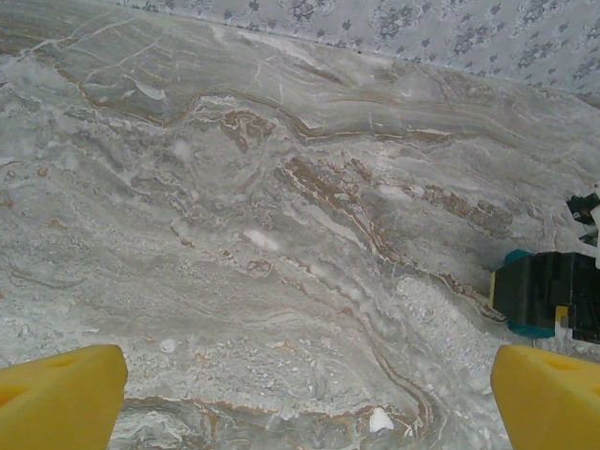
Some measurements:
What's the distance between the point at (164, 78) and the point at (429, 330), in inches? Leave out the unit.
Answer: 13.9
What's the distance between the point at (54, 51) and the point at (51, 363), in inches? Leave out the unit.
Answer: 14.6
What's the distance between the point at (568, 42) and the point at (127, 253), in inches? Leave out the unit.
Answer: 24.7
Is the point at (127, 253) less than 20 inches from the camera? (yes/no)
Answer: Yes.
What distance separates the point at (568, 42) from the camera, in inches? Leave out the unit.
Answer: 20.4
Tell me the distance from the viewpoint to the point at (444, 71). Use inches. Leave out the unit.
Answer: 20.1
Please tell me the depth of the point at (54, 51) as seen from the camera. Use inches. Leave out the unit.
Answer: 13.6
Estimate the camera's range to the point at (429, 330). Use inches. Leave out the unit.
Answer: 13.7
